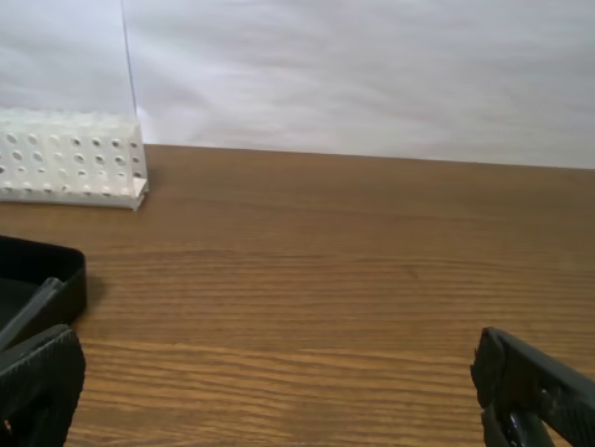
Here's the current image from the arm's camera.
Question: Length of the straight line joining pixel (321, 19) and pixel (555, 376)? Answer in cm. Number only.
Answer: 54.1

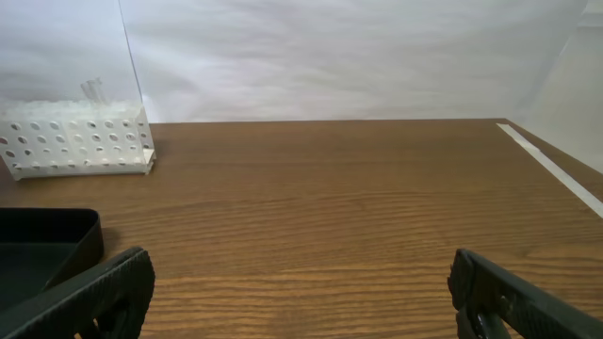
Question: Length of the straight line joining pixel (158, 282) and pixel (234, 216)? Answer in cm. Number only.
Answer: 11.4

